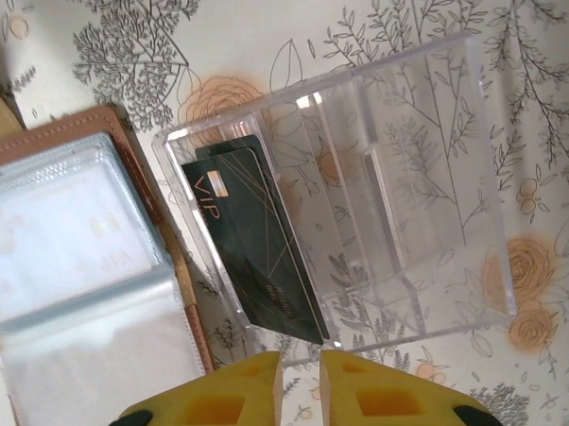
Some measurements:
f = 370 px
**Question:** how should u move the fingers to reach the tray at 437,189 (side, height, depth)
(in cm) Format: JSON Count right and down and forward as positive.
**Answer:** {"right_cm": 7.0, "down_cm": -1.0, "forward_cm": 10.5}

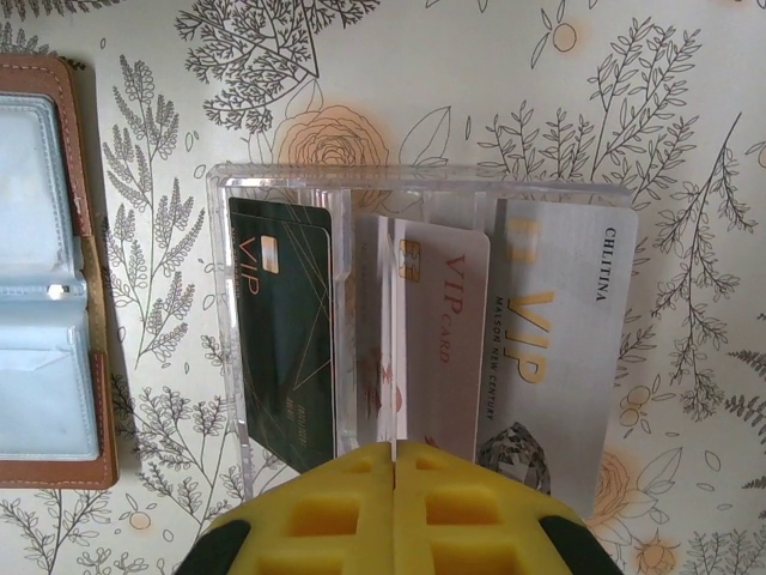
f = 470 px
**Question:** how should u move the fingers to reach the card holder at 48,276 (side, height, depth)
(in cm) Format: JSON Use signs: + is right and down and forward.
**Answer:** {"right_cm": -11.8, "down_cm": -0.7, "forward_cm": 7.9}

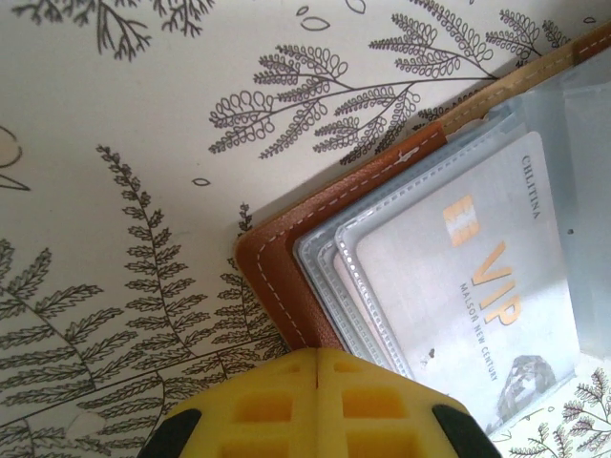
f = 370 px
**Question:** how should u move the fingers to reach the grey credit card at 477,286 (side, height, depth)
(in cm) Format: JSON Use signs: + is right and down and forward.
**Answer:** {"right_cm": 4.2, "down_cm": -1.7, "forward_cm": 1.1}

